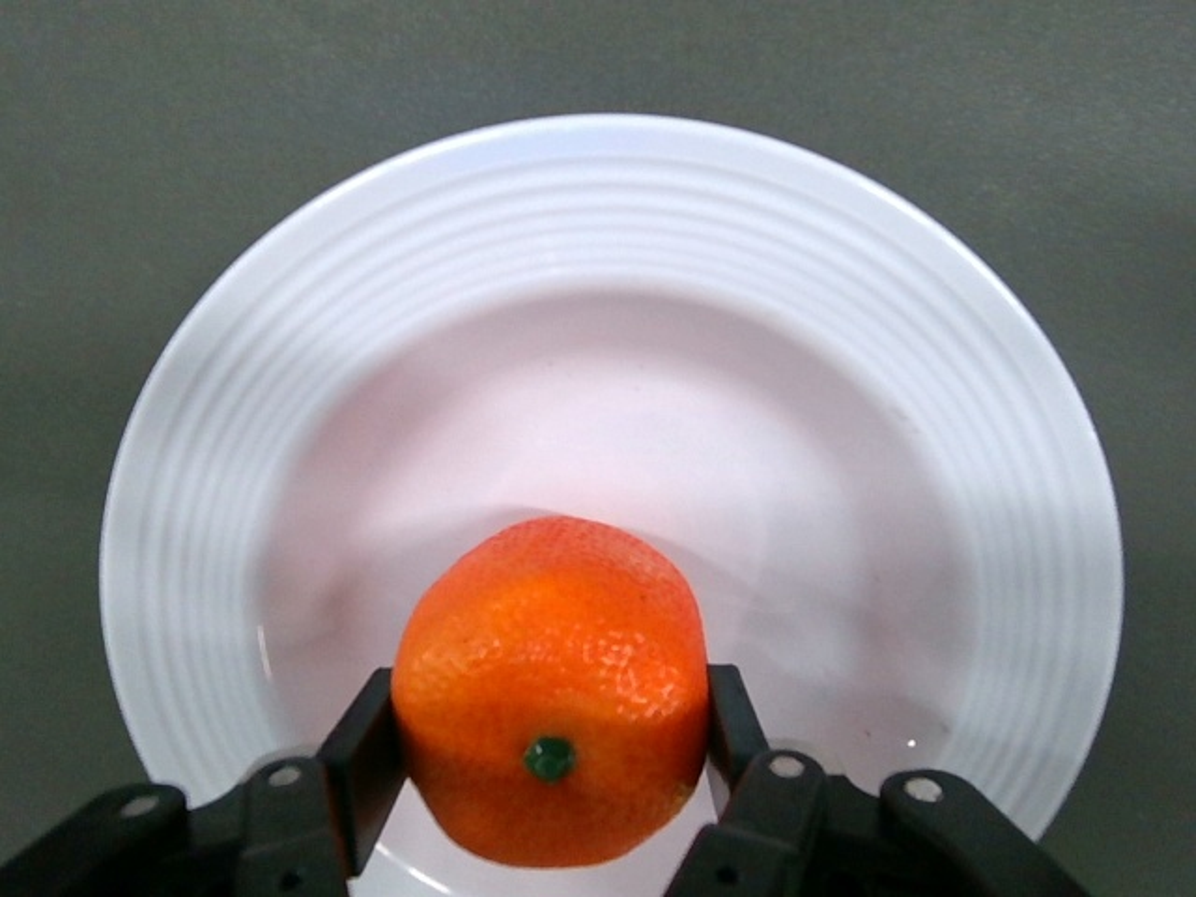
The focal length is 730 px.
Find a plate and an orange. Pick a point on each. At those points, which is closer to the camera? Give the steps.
Plate: pixel (679, 331), depth ~ 16.1 cm
Orange: pixel (550, 681), depth ~ 12.6 cm
Compare the depths: 12.6 < 16.1
Closer to the camera: orange
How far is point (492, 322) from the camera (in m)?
0.156
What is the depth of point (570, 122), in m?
0.135
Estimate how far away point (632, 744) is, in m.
0.128
